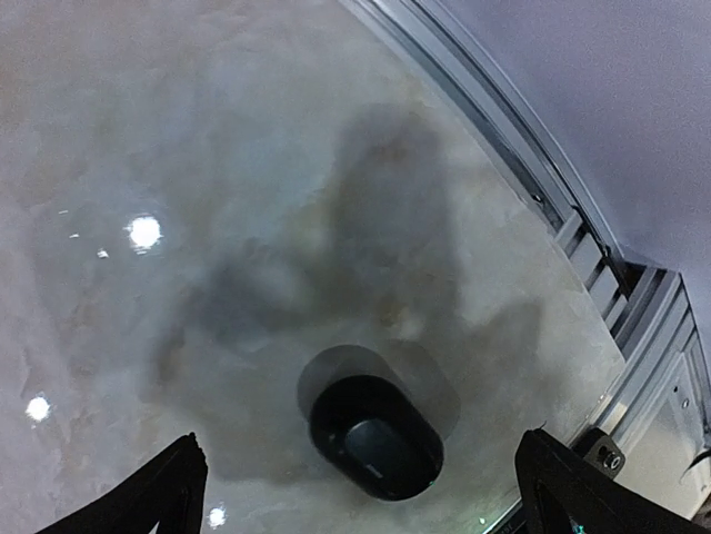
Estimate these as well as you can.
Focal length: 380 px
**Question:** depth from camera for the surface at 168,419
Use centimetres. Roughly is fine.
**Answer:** 13 centimetres.

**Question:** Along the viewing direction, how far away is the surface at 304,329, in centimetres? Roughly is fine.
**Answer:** 14 centimetres.

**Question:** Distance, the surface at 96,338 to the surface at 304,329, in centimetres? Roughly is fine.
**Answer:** 8 centimetres.

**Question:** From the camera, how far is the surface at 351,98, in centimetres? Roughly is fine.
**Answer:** 13 centimetres.

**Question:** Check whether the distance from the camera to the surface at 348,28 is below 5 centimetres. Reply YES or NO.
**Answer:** NO.

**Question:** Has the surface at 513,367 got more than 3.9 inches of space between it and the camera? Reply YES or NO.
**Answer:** YES.

